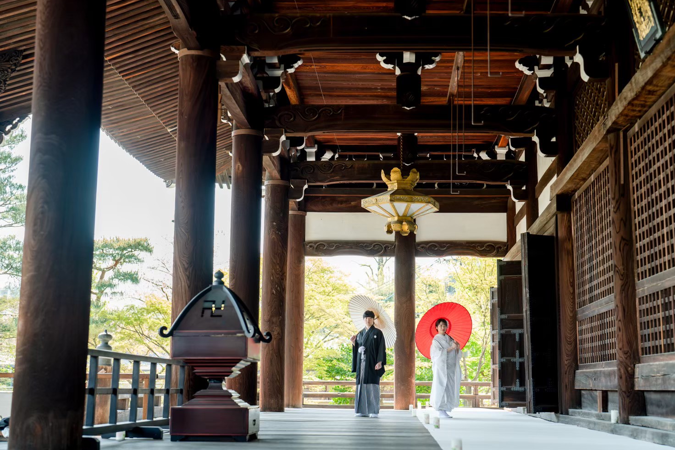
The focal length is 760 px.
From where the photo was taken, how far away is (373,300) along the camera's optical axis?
972cm

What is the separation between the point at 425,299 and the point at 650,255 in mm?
19092

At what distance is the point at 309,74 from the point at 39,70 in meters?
5.79

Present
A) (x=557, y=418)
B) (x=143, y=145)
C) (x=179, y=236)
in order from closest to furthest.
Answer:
(x=179, y=236) < (x=557, y=418) < (x=143, y=145)

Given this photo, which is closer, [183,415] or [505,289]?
[183,415]

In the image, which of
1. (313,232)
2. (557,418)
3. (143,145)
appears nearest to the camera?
(557,418)

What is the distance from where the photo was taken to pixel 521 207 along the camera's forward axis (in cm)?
1147

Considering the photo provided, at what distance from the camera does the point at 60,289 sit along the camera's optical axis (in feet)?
10.9

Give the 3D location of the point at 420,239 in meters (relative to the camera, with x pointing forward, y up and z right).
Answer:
(12.87, -0.25, 1.41)

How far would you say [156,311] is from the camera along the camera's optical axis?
60.7ft

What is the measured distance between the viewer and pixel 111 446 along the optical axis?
410cm

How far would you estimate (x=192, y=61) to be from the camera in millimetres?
6103

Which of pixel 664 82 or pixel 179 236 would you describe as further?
pixel 179 236

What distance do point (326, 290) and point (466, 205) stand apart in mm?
9262

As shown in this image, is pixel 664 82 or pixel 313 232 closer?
pixel 664 82

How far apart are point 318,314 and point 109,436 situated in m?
16.9

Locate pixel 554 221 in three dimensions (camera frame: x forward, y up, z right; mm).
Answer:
(8274, 43, 2386)

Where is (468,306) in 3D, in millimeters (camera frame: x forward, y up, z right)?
(22428, -2434, 3893)

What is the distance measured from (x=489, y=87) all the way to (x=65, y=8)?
21.9 ft

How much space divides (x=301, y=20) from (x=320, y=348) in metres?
16.3

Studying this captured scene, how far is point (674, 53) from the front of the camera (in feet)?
14.1

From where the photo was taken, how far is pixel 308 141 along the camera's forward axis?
11.2 metres

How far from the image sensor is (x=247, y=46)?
651 cm
